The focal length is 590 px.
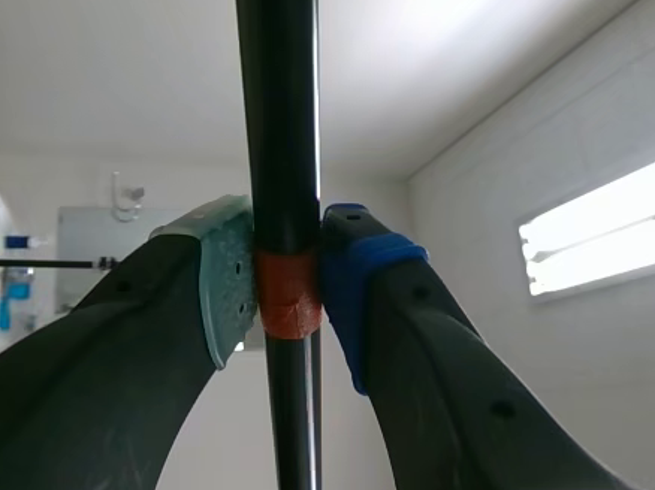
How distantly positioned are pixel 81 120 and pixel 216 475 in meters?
1.540

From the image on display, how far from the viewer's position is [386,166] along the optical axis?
288.5cm

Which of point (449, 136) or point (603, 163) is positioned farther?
point (449, 136)

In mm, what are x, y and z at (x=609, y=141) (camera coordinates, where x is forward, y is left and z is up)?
(1697, -841, 309)

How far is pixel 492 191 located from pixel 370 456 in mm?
1392

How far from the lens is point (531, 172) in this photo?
2.071 metres

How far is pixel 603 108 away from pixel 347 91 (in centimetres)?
87.4

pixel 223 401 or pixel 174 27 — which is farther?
pixel 223 401

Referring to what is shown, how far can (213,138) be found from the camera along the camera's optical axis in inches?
96.14

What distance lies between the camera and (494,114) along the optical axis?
230.2cm

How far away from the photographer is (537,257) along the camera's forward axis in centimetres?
202.2

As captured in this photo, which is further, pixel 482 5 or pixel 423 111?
pixel 423 111

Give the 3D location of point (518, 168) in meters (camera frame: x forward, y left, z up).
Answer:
(2.143, -0.709, 0.287)

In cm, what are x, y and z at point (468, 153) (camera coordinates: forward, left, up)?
(250.5, -61.3, 40.0)

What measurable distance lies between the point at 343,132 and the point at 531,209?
0.852 m

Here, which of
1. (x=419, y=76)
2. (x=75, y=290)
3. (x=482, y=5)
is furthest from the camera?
(x=75, y=290)

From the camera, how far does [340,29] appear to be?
67.92 inches

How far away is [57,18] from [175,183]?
1.118 metres

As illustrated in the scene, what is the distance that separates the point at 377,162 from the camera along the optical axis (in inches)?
111.51

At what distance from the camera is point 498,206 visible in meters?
2.283

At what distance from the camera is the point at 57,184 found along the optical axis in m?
2.502

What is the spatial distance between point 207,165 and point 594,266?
1728mm

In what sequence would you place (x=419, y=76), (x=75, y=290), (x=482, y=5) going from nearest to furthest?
1. (x=482, y=5)
2. (x=419, y=76)
3. (x=75, y=290)
